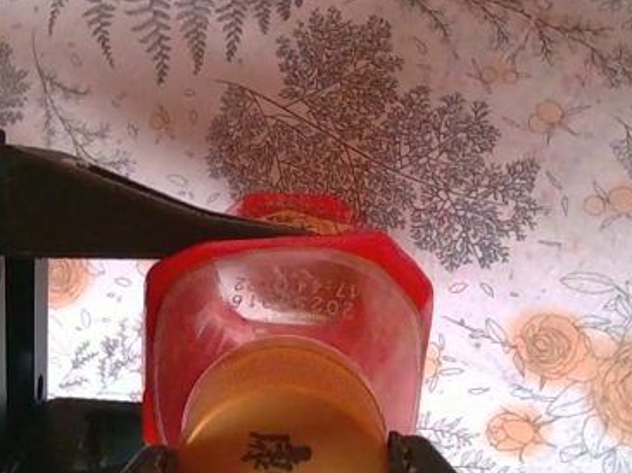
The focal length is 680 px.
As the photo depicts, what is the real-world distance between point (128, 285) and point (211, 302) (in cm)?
21.6

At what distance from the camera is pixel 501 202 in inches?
11.65

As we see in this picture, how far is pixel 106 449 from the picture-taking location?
178 millimetres

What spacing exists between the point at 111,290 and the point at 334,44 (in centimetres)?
16.2

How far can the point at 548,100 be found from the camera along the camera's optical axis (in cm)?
29.5

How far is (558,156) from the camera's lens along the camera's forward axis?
292 mm

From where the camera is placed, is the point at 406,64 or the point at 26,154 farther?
the point at 406,64

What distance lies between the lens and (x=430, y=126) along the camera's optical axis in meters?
0.304

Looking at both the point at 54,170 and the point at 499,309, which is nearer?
the point at 54,170

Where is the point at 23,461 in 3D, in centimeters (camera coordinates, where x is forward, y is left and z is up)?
(15.1, 6.8, -5.3)

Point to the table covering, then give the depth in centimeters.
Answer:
[403, 2], 31.0 centimeters

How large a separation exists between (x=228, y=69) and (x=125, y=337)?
0.463ft

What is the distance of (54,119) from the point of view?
0.345 metres

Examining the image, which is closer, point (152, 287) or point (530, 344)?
point (152, 287)

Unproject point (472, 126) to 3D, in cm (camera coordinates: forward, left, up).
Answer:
(30.1, -6.8, 4.8)

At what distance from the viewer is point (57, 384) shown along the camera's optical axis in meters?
0.334

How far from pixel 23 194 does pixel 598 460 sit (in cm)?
25.3

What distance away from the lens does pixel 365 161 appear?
309 millimetres
